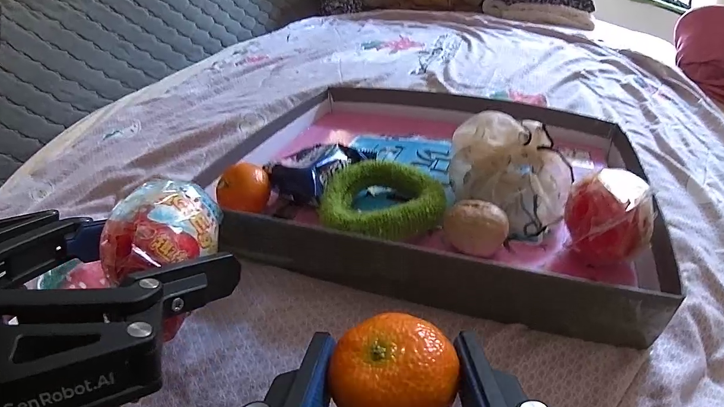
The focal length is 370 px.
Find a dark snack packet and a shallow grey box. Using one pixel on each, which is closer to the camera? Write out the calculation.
Dark snack packet: at (299, 177), depth ≈ 22.5 cm
Shallow grey box: at (625, 316), depth ≈ 14.3 cm
Depths: 14.3 < 22.5
Closer to the camera: shallow grey box
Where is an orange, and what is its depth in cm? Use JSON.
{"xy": [394, 367], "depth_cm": 9.6}
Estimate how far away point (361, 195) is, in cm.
24.6
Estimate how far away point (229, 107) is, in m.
0.419
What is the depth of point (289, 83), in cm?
46.4
